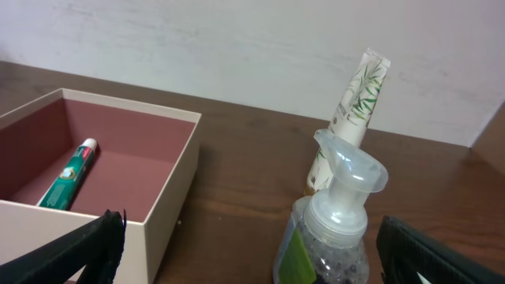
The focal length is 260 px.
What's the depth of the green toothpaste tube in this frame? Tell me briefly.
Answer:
I'd estimate 10.9 inches.
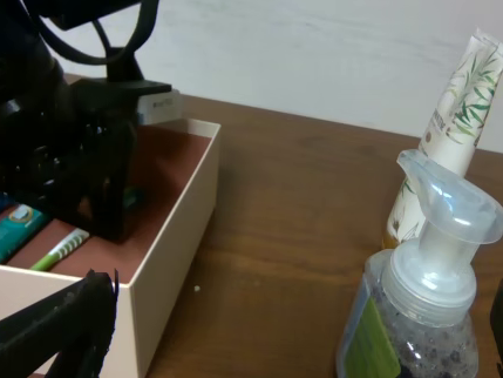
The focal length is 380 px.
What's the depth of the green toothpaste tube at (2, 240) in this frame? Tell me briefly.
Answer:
I'd estimate 11.1 inches.
